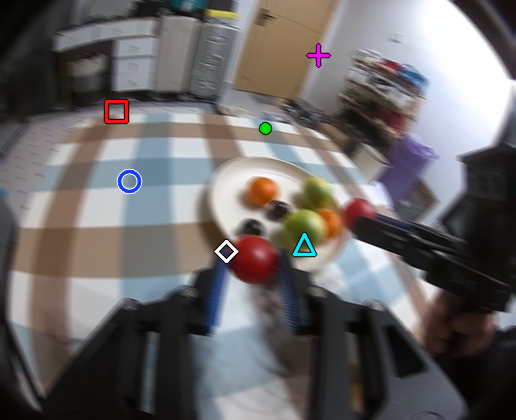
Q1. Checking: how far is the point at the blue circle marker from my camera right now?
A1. about 23.7 centimeters

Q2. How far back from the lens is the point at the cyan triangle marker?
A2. about 21.5 centimeters

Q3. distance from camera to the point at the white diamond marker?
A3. about 11.8 centimeters

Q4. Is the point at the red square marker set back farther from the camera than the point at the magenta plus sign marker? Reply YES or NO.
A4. NO

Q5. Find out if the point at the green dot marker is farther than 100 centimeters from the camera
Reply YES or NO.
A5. NO

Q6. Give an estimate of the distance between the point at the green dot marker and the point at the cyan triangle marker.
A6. about 34.0 centimeters

